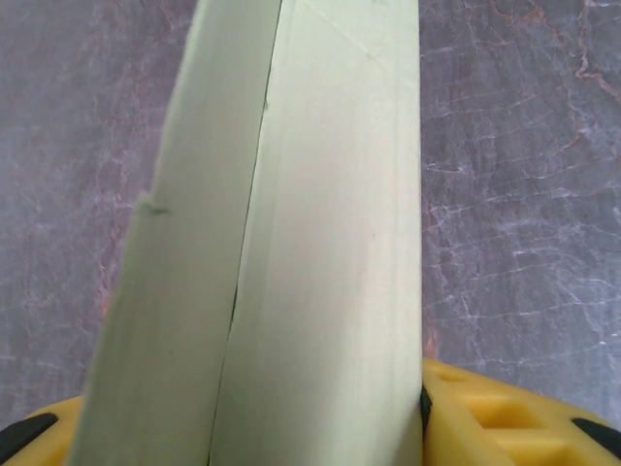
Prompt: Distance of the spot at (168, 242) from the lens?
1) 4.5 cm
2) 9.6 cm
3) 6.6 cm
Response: 3) 6.6 cm

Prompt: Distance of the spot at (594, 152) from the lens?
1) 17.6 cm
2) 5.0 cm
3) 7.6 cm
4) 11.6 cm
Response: 1) 17.6 cm

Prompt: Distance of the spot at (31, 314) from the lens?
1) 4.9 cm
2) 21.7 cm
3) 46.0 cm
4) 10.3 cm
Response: 2) 21.7 cm

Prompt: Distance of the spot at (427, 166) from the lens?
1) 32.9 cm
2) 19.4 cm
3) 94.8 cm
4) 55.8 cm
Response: 2) 19.4 cm

